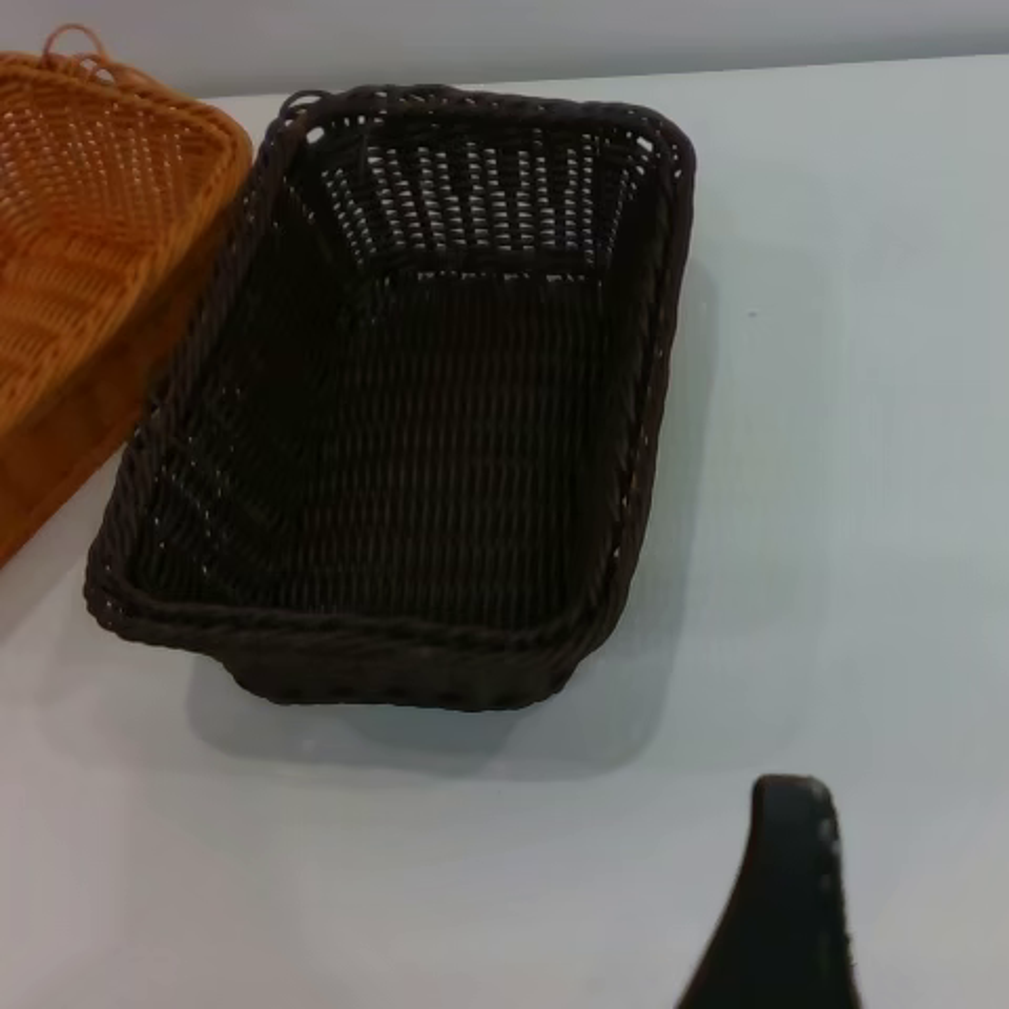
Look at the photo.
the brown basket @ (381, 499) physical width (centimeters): 20.6
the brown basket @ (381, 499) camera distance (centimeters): 59.1
